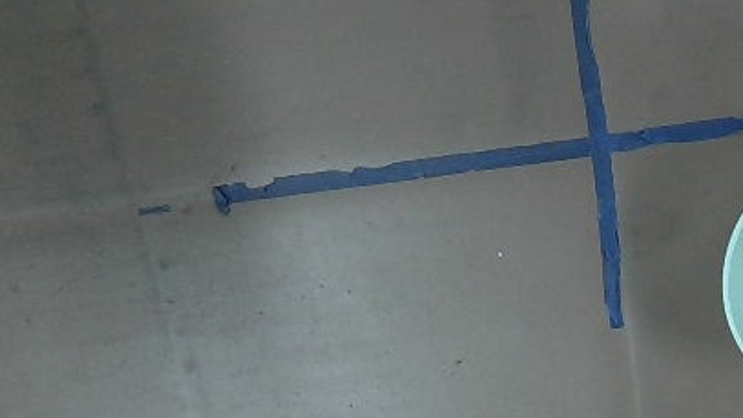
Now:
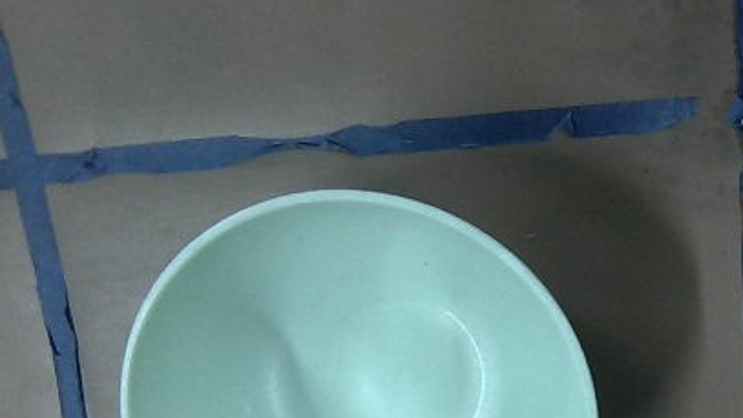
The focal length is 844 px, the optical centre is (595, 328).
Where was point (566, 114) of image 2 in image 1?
out of view
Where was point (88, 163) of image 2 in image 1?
[640, 138]
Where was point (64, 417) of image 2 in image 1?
[606, 301]
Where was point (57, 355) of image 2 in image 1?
[606, 260]
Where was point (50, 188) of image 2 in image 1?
[614, 154]
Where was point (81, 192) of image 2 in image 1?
[633, 156]
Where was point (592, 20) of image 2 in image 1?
out of view
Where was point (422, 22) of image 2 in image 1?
out of view
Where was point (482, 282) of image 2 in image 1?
out of view
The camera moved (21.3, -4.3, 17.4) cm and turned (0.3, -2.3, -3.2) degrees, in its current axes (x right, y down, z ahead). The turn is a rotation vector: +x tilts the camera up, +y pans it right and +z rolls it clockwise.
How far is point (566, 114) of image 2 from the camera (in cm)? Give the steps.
In image 1: out of view, so can't triangulate
Depth: about 26.6 cm
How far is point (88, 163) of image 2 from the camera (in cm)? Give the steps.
In image 1: (640, 138)
Lens distortion: small
Corrected for the turn = (640, 138) rotated by (-0.3, 2.3, 3.2) degrees = (684, 146)
Parallax in x = 684 - 88 = 596 px
Pixels from centre = 684 - 595 = 89 px
Depth = (focal length * move right - pixels from centre * move ahead) / parallax = (844 * 21.3 - 89 * 17.4) / 596 = (17977.2 - 1548.6) / 596 = 16428.6 / 596 = 27.6 cm
